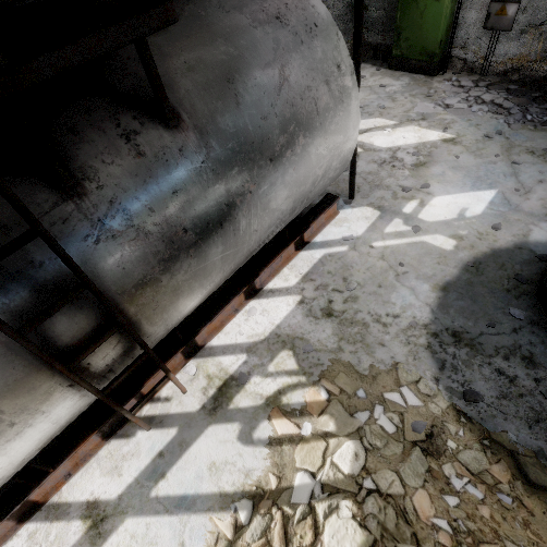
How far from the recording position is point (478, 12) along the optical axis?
27.8 feet

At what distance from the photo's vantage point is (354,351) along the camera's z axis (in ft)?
15.9

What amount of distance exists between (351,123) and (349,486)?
4453 mm

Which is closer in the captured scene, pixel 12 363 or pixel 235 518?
pixel 12 363

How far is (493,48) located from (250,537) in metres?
11.3

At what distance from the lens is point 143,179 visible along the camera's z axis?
3139mm

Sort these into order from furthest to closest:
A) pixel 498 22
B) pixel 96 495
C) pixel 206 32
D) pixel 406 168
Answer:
pixel 498 22 > pixel 406 168 > pixel 96 495 > pixel 206 32

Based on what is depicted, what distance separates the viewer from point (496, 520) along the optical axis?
3.31 metres

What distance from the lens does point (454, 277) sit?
540 cm

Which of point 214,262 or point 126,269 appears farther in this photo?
point 214,262

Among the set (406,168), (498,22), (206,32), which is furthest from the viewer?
(498,22)

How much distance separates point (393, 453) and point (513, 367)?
6.59 feet

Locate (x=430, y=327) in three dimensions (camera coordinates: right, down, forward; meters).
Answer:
(2.21, 0.76, 4.93)

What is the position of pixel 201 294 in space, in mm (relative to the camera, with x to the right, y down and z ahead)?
(-894, 263, 4265)

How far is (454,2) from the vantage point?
28.0 feet

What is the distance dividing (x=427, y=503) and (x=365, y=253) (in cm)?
368

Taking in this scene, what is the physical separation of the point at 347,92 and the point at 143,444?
5.28 metres

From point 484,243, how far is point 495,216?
72 cm

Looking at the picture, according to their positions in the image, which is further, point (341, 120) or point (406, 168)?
point (406, 168)

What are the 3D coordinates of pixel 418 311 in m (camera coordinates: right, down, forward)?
(2.11, 0.55, 5.11)

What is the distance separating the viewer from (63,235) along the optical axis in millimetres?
2810

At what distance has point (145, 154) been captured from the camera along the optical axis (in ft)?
10.3

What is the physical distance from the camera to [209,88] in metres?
3.49
